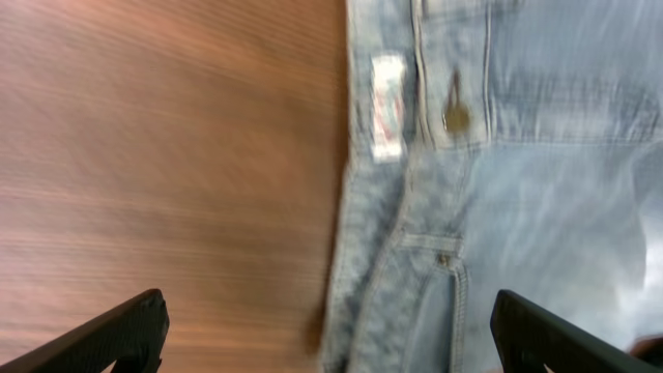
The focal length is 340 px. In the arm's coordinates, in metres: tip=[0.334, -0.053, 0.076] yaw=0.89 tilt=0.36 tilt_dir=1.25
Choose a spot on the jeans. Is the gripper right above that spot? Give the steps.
Jeans: pixel (514, 205)
Where the gripper would land: (273, 197)
Offset right in the picture: about 0.172 m
Offset up in the picture: about -0.027 m
Picture right, in the arm's axes = (cos(yaw), sin(yaw)) = (cos(0.89), sin(0.89)) = (0.629, 0.777)
Picture up, in the arm's axes = (-sin(yaw), cos(yaw)) = (-0.777, 0.629)
Move = offset right * picture right + offset up * picture up = 0.172 * (0.629, 0.777) + (-0.027) * (-0.777, 0.629) = (0.129, 0.117) m
Goal = tip + move = (0.334, -0.053) + (0.129, 0.117) = (0.463, 0.064) m
Length of the move = sqrt(0.129^2 + 0.117^2) = 0.174 m
Lined up (within 0.02 m)? 0.174 >= 0.02, so no
